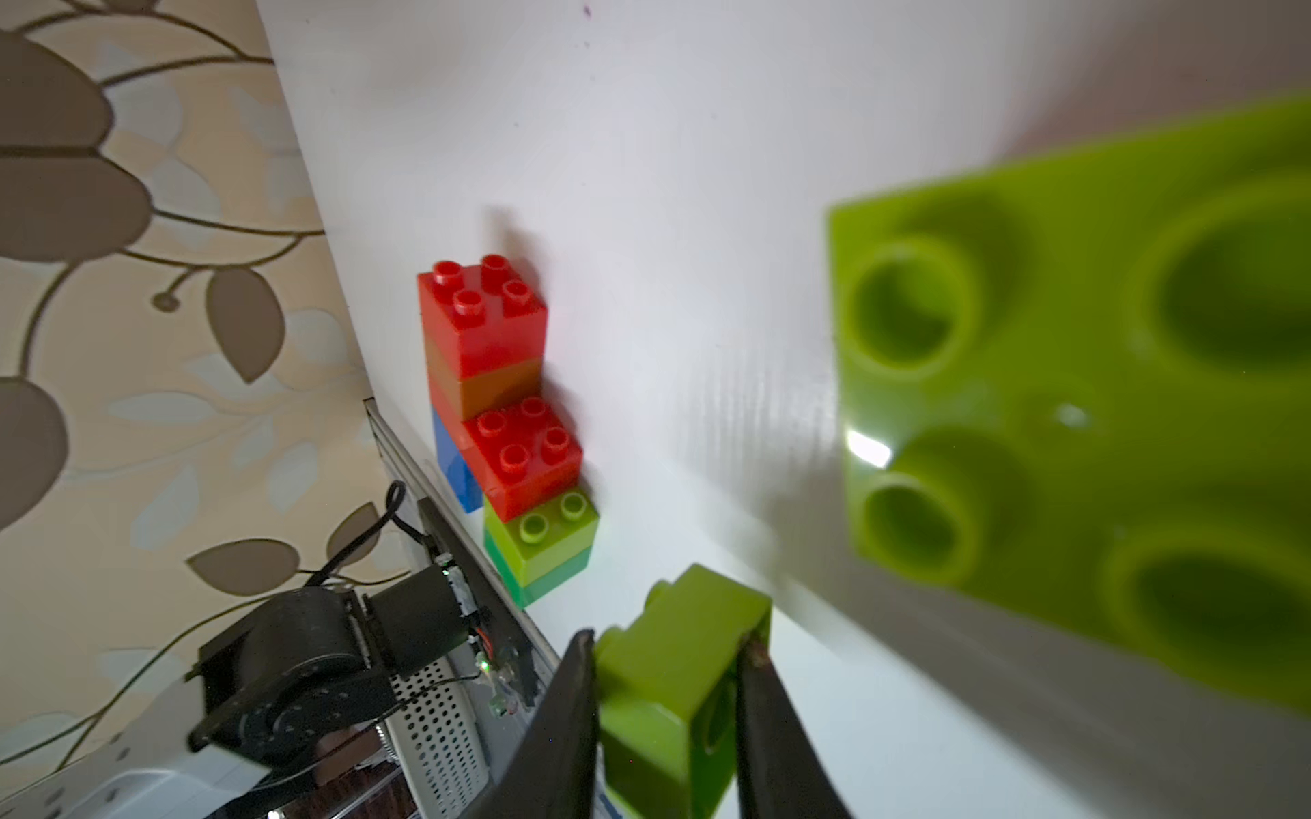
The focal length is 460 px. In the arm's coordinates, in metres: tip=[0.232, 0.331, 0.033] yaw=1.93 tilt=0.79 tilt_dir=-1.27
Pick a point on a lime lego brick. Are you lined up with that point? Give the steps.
Lime lego brick: pixel (673, 682)
Going straight down, the gripper lands at: (665, 664)
Error right in the picture ≈ 0.007 m
Error up in the picture ≈ 0.008 m, ignoring height (the point only appears below the landing spot because of the viewpoint)
Picture right, in the arm's axes = (cos(yaw), sin(yaw)) = (cos(1.93), sin(1.93)) = (-0.352, 0.936)
Picture up, in the arm's axes = (-sin(yaw), cos(yaw)) = (-0.936, -0.352)
Move = error right × picture right + error up × picture up = 0.007 × (-0.352, 0.936) + 0.008 × (-0.936, -0.352) = (-0.010, 0.004) m
New position = tip + move = (0.232, 0.331) + (-0.010, 0.004) = (0.222, 0.335) m
Length of the move = √((-0.010)² + 0.004²) = 0.011 m
Lined up (within 0.02 m)? 0.011 < 0.02, so yes
